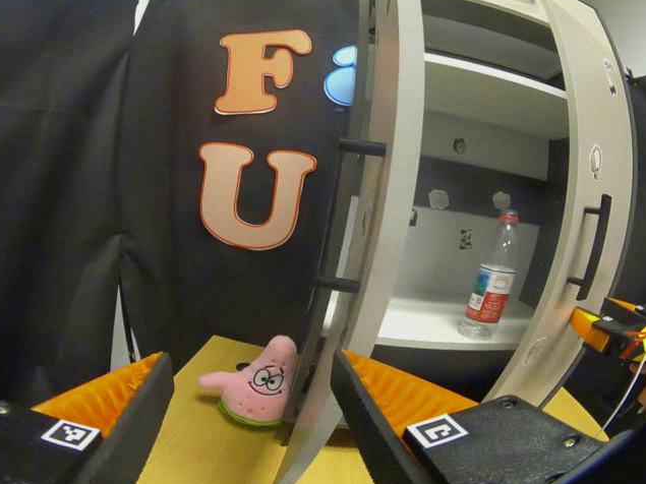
- Estimate the camera's range to pixel (x=86, y=355). Answer in a sentence.
- The distance from the camera to pixel (x=86, y=355) comes out to 26.2 inches.
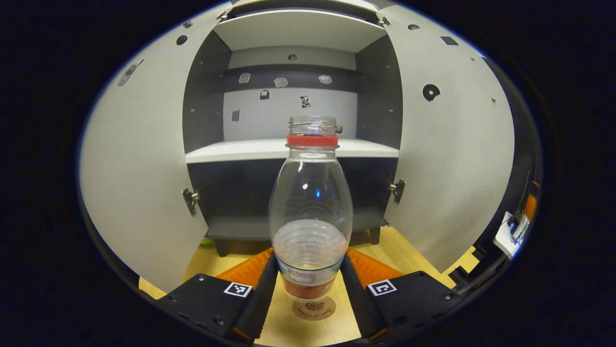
- Estimate the camera's range to pixel (x=276, y=104). Answer in a sentence.
- The distance from the camera to pixel (x=276, y=104) comes out to 18.0 inches.
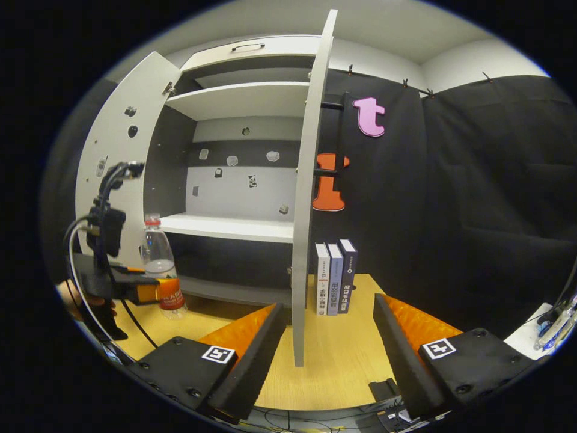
- Estimate the camera's range to pixel (x=362, y=329). Answer in a sentence.
- The distance from the camera to pixel (x=362, y=329) comes out to 19.5 inches.
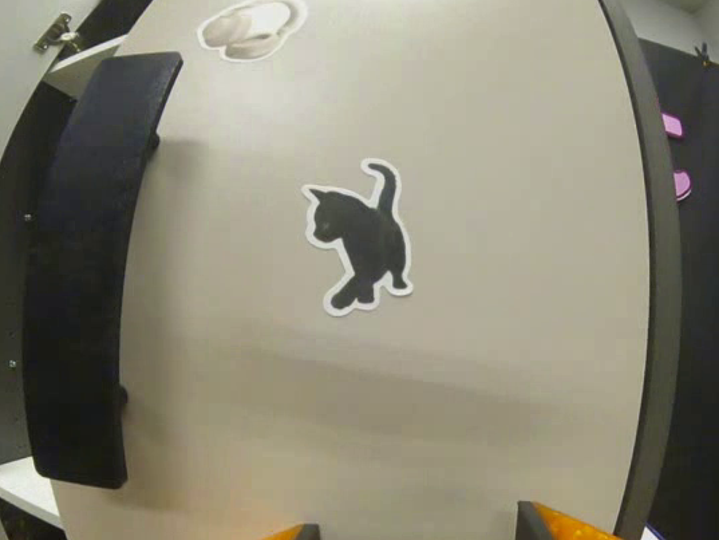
- Estimate the camera's range to the black cat sticker located at (x=359, y=237). Answer in a sentence.
- The distance from the camera to the black cat sticker located at (x=359, y=237) comes out to 5.7 inches.
